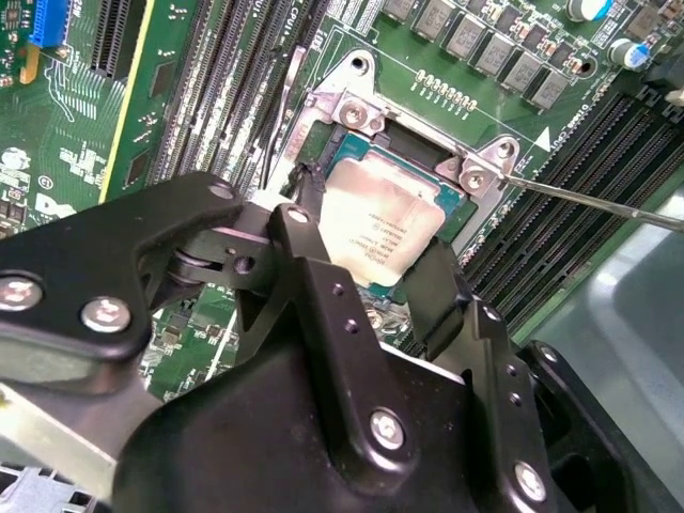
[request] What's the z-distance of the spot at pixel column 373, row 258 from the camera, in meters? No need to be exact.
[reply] Around 0.16 m.
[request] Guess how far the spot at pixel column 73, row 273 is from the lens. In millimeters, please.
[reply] 66 mm from the camera.
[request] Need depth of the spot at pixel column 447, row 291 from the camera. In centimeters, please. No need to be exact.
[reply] Close to 13 cm.
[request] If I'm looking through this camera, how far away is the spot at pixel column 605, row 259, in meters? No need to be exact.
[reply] 0.16 m.
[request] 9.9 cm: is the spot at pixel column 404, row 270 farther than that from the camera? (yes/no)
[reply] Yes.
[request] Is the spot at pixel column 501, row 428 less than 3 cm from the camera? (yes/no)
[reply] No.
